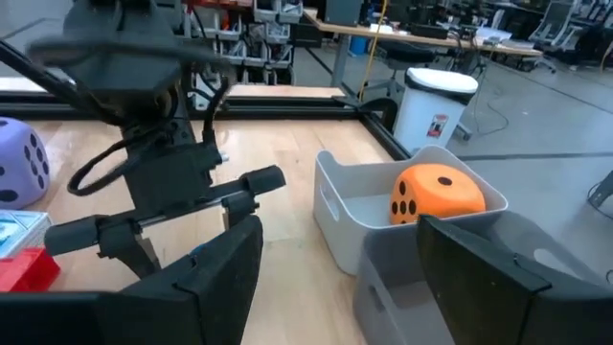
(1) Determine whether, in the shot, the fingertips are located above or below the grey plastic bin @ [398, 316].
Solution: above
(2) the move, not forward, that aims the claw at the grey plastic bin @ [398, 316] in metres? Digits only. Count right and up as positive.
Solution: (0.054, -0.115)
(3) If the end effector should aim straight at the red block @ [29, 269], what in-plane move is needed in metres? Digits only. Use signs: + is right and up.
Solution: (-0.242, -0.109)
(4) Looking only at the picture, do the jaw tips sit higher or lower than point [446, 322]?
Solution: higher
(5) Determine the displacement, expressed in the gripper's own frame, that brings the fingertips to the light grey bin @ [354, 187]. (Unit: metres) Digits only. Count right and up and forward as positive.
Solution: (0.053, -0.110, 0.294)
